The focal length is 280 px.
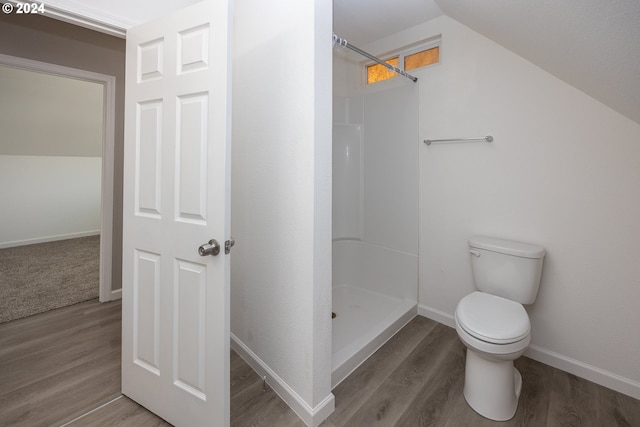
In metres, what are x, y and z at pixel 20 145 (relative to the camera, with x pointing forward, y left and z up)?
(3.95, 4.20, 0.95)

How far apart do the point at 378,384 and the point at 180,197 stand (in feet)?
4.73

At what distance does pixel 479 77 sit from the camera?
1.90 meters

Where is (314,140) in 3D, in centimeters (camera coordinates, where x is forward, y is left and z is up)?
(126, 2, 33)

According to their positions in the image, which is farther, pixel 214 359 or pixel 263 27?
pixel 263 27

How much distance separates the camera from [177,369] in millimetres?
1293

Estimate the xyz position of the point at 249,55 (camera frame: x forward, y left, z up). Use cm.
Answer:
(164, 41, 92)

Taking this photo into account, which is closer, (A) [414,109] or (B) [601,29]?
(B) [601,29]

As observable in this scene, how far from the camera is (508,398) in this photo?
138cm

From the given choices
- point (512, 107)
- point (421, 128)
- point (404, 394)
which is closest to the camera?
point (404, 394)

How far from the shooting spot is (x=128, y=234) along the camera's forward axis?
1.43 meters

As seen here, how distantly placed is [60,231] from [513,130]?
6247 millimetres

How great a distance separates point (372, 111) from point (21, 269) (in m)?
4.30

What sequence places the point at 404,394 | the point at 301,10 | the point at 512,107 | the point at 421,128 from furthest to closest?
the point at 421,128 → the point at 512,107 → the point at 404,394 → the point at 301,10

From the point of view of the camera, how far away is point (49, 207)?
4.48 m

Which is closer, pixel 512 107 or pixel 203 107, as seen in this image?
pixel 203 107

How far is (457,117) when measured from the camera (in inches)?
80.4

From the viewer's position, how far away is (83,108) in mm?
3744

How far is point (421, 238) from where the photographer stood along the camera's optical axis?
2322 millimetres

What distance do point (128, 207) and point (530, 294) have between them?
7.39ft

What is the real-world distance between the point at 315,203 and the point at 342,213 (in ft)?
5.08

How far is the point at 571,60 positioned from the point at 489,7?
463mm

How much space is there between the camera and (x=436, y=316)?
7.38 ft
